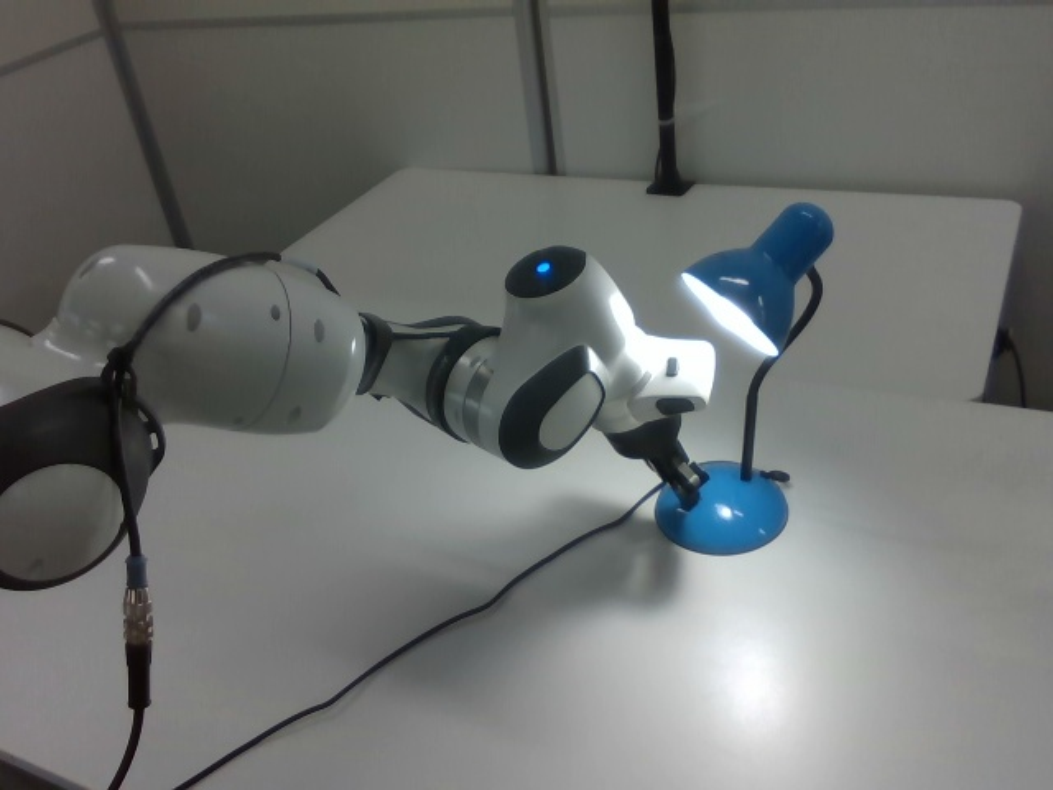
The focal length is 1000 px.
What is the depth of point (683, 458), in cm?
94.5
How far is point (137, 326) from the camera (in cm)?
55.3
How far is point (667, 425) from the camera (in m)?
0.92
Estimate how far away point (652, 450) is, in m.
0.93
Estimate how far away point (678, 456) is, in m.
0.94
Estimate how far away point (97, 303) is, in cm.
55.5
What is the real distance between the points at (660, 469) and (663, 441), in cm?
5.6
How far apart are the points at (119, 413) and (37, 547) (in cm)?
7.9
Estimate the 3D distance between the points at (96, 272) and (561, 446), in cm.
37.9
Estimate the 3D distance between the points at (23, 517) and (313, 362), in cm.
19.1
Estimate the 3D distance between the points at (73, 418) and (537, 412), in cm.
36.0
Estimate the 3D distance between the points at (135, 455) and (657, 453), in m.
0.52
